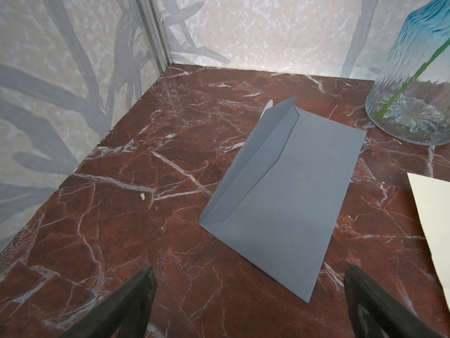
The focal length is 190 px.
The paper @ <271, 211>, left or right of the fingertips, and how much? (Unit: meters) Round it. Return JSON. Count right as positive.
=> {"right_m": 0.02}
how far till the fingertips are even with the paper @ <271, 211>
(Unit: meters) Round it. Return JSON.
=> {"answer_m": 0.09}
